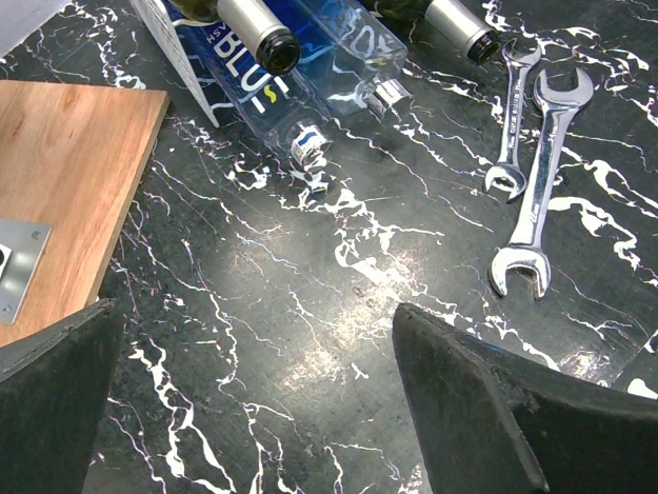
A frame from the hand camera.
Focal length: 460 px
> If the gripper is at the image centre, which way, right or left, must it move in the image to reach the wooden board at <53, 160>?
left
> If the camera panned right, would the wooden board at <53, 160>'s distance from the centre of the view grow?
yes
